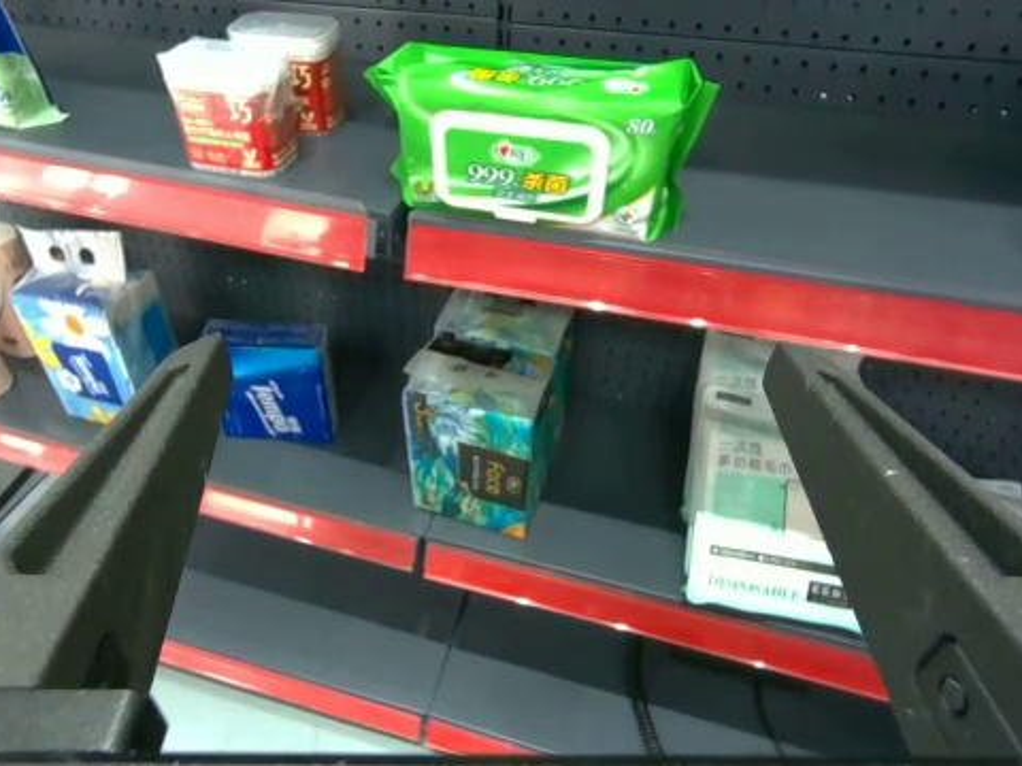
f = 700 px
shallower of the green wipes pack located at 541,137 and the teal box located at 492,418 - The green wipes pack
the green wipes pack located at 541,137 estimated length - 18.4 centimeters
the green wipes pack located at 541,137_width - 10.4 centimeters
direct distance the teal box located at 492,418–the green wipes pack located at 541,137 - 27.9 centimeters
